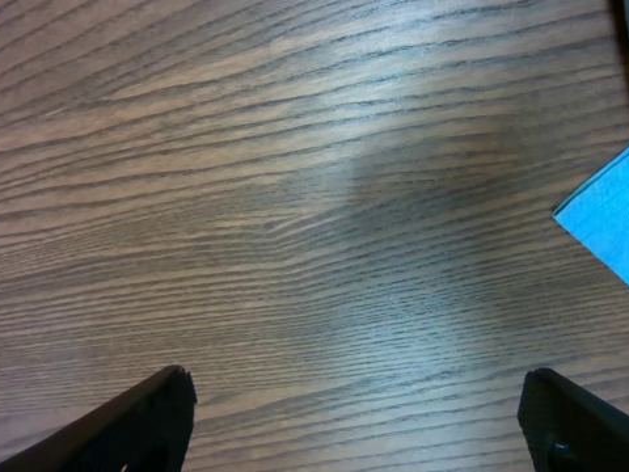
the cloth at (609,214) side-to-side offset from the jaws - 10.1 centimetres to the right.
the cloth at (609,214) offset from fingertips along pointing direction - 8.6 centimetres.
